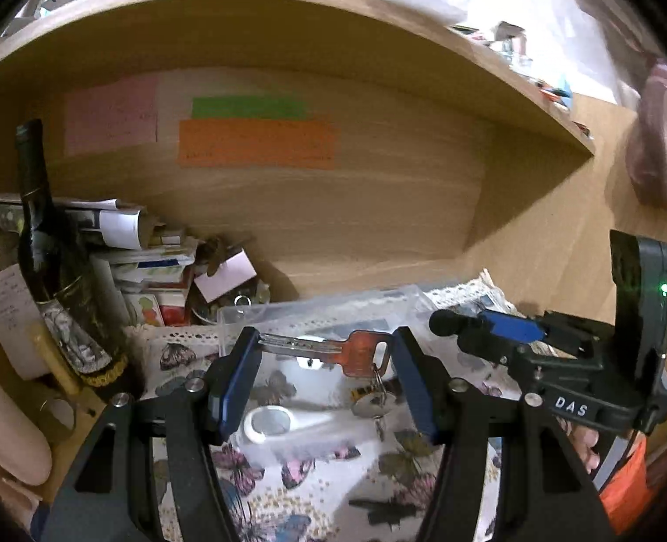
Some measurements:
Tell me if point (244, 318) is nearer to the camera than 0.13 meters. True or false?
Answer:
False.
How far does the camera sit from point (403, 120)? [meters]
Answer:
0.343
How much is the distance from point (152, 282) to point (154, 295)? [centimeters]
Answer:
2.0
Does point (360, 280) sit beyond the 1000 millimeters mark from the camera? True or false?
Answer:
False.
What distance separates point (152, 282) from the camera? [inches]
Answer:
8.8
